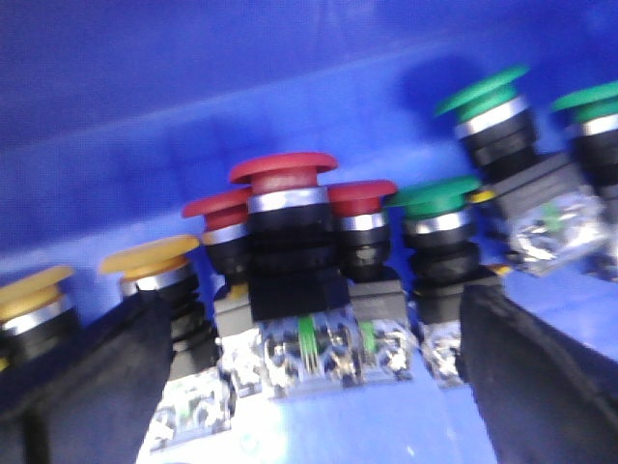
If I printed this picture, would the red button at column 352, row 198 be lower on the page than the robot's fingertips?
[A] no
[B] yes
[A] no
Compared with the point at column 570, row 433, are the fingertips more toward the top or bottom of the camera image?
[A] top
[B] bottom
[A] top
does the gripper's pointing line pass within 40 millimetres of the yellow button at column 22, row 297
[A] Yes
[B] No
[B] No
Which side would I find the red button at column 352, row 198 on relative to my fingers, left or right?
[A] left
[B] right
[B] right
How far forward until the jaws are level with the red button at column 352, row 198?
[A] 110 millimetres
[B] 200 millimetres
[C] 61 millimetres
[C] 61 millimetres
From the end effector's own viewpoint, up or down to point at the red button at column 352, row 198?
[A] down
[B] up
[B] up
